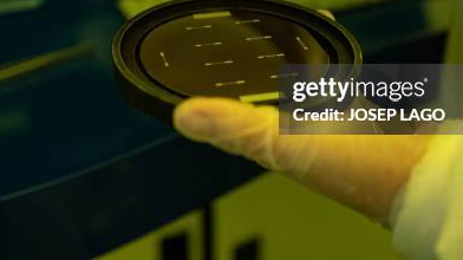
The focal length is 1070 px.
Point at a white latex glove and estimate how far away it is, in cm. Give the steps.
Position in the image: (308, 155)
Edge pixels: (174, 112), (405, 181)
Size in pixels = √((405 − 174)² + (181 − 112)²) = 241 px
True size ≈ 13.9 cm
Distance = focal length × true size ÷ size in pixels = 1070 × 13.9 ÷ 241 = 61.7 cm
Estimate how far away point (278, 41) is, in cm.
67.1
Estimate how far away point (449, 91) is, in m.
0.815
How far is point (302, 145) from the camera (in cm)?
61.2
